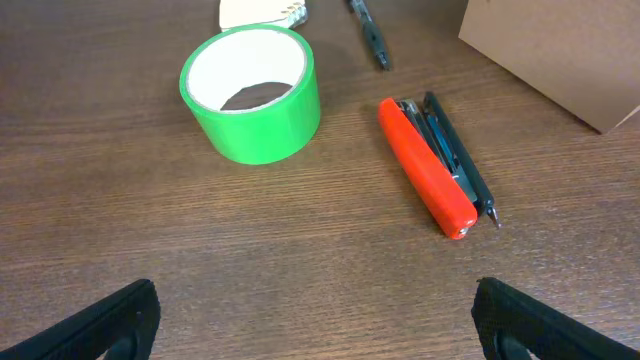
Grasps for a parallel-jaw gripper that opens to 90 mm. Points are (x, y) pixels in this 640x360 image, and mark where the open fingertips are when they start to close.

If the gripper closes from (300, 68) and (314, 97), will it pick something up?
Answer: No

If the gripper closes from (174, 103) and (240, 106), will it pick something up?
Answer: Yes

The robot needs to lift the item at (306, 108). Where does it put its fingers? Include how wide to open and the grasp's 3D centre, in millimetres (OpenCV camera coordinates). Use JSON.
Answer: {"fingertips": [[286, 89], [328, 75]], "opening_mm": 32, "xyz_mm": [-10, -72, 238]}

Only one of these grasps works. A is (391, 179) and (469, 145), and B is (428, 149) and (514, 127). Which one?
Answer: A

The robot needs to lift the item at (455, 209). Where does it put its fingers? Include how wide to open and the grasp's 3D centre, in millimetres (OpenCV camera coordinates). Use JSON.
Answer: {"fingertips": [[386, 177], [475, 152]], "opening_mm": 62, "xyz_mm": [72, -11, 213]}

